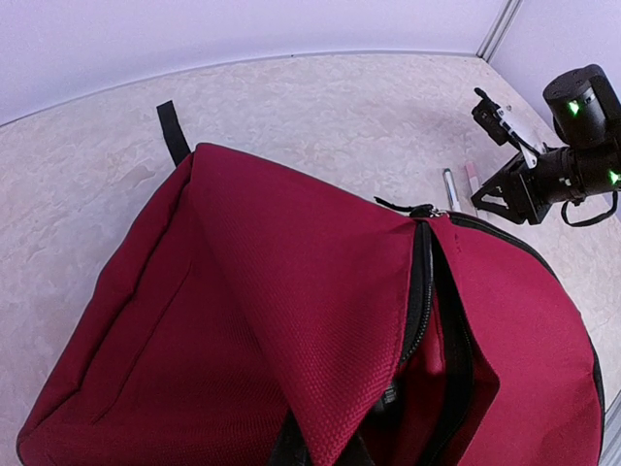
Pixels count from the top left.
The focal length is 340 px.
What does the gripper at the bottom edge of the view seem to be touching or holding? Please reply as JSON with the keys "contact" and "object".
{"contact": true, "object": "red fabric item with black zippers"}

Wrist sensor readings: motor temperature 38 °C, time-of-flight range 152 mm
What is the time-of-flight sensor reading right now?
The time-of-flight sensor reads 152 mm.

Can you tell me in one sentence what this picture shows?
A red fabric item with black zippers, which looks like a bag, lies on a pale tabletop while a black robot gripper hovers at the upper right.

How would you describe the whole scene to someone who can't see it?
A large red fabric item with black zippers and trim, probably a bag, fills most of the view and sits partly open on a pale, mottled surface. At the upper right is a black robotic gripper with green lights, next to a couple of slim pen-like objects. A plain, pale lavender-tinted wall or panel runs along the back.

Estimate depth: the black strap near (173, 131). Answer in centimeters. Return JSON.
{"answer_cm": 39.9}

